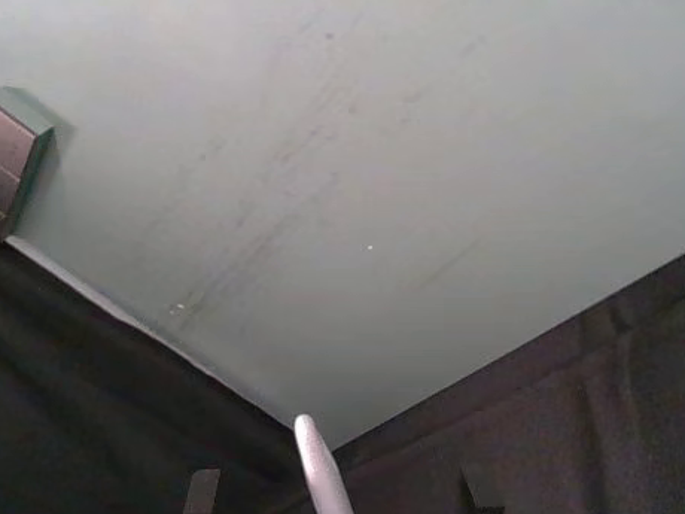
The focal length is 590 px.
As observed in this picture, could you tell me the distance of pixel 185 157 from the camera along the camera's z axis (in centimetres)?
77.4

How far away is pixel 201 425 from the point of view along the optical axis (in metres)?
0.995

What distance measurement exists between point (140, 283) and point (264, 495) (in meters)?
0.456

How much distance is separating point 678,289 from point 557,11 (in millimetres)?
350

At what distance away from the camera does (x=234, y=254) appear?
0.855 metres

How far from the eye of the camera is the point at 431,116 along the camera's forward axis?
0.672 m

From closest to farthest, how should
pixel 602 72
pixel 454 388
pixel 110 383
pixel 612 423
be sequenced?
pixel 612 423 < pixel 454 388 < pixel 602 72 < pixel 110 383

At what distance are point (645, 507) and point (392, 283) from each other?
1.811 feet

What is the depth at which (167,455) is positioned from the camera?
979mm

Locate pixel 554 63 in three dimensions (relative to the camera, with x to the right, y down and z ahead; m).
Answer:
(0.214, -0.196, 0.613)

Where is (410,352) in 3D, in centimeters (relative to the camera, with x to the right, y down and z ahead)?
(10.1, 14.5, 89.5)

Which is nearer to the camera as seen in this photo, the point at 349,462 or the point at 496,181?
the point at 349,462

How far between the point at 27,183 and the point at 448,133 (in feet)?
2.014

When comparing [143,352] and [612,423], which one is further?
[143,352]

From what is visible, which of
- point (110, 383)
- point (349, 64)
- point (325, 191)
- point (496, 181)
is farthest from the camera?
point (110, 383)

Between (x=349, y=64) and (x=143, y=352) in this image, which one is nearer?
(x=349, y=64)

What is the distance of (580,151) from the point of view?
66.0 centimetres

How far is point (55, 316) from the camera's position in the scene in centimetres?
93.3

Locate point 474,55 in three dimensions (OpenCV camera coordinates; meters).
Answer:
(0.136, -0.209, 0.624)

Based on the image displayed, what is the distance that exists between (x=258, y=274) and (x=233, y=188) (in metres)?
0.147

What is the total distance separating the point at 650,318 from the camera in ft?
1.149

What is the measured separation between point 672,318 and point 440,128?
391 millimetres

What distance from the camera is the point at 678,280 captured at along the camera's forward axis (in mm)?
351
